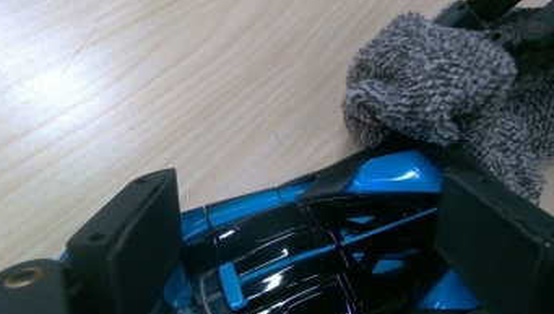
Which has the larger distance to the camera, the spot at pixel (15, 78) or the spot at pixel (28, 210)?
Answer:
The spot at pixel (15, 78).
What distance separates the glossy blue-black toy car at (296, 259) from the camera? [millimetres]
Answer:
About 80 millimetres.
Estimate the camera's range to the spot at pixel (497, 186). [millimetres]
Answer:
About 79 millimetres.
Along the viewing direction, how far away is the spot at pixel (389, 275)? [millimetres]
Answer:
About 92 millimetres.
How far away does the spot at pixel (553, 174) sit from the point where this was shot? [millimetres]
Answer:
About 162 millimetres.
Depth reading at the spot at pixel (486, 52)? [millimetres]
Answer:
About 99 millimetres.
